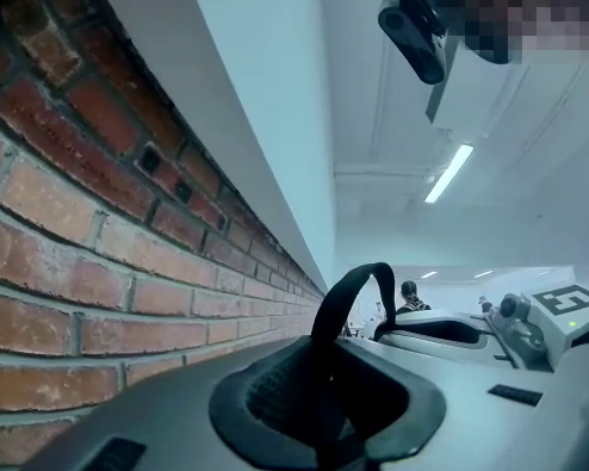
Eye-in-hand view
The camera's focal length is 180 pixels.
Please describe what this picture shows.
The picture shows a grey surface with a dark-rimmed opening and a black strap looped above it, beside a brick wall in a white room with ceiling lights and people in the background.
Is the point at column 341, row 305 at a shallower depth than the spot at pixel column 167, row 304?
yes
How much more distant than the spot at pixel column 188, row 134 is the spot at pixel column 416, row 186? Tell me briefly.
About 2052 millimetres.
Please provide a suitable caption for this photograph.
A low view along a brick wall in a bright white room, with a black looped strap in the foreground.
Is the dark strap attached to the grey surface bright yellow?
No, the strap is black.
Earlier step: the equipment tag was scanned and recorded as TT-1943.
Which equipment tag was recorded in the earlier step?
TT-1943
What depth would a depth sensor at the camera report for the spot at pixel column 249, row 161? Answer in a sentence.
The depth is 286 millimetres.
